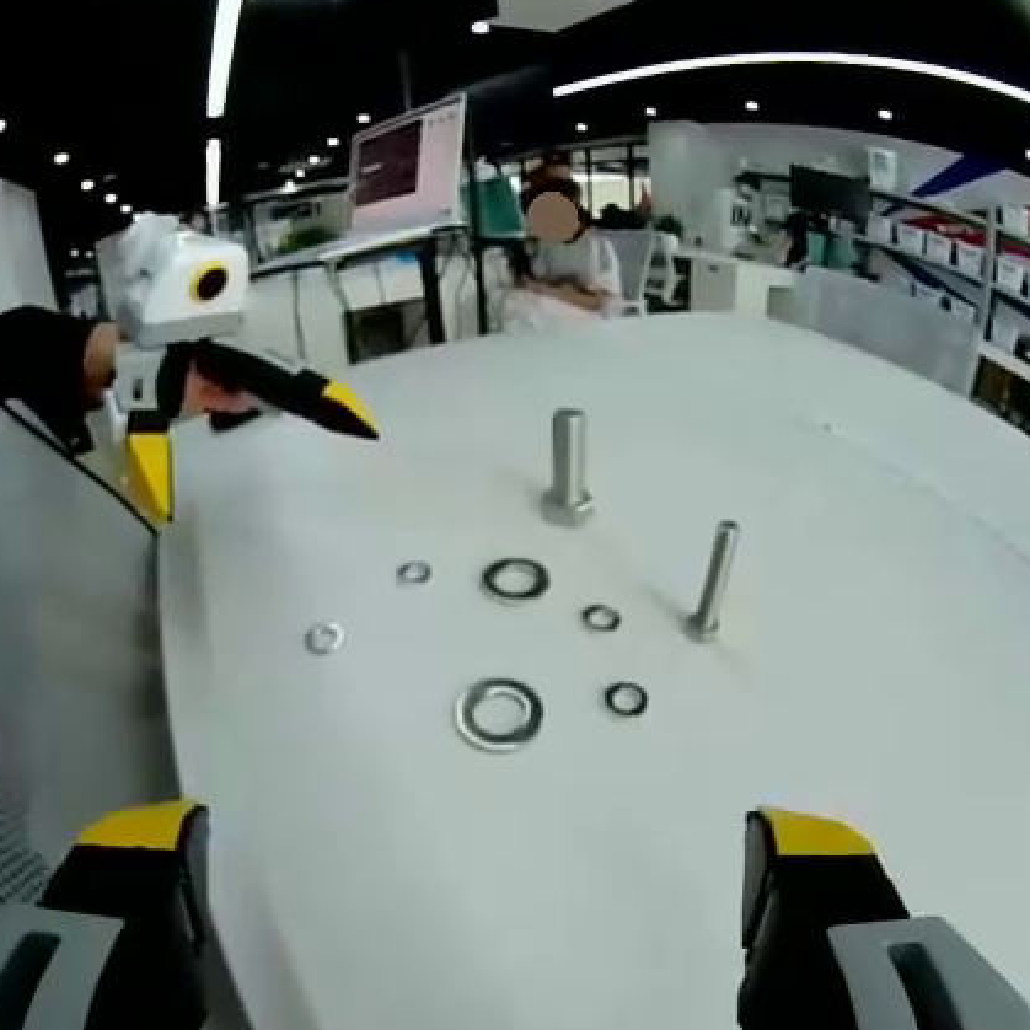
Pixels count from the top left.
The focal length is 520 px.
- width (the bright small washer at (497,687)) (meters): 0.035
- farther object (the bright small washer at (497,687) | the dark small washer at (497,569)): dark small washer
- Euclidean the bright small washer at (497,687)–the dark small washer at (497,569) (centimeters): 8.0
